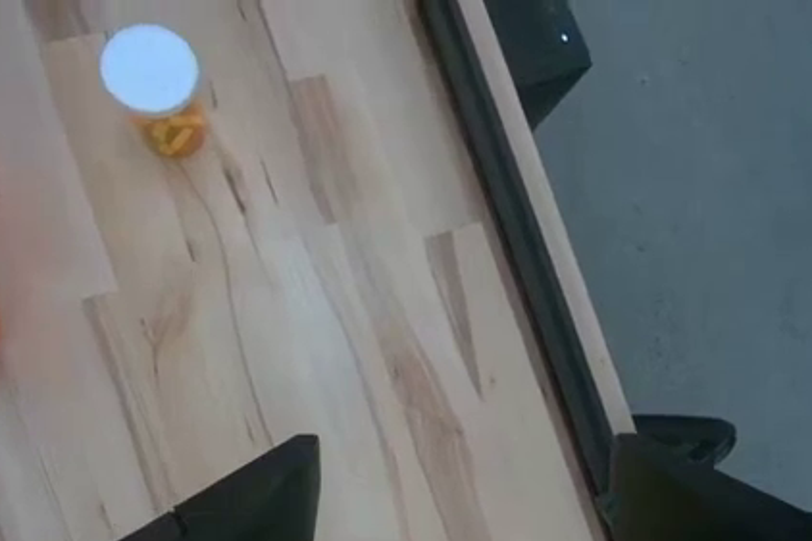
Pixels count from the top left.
Input: For the white cap located at column 151, row 66, give the up-or-down offset from the gripper's boresight in the wrist image.
Output: Up 3 inches
Input: Is the tool tip left of the white cap located at column 151, row 66? Reply YES or NO.
Output: NO
Input: how far till the fingertips are even with the white cap located at column 151, row 66
Output: Approximately 9 inches
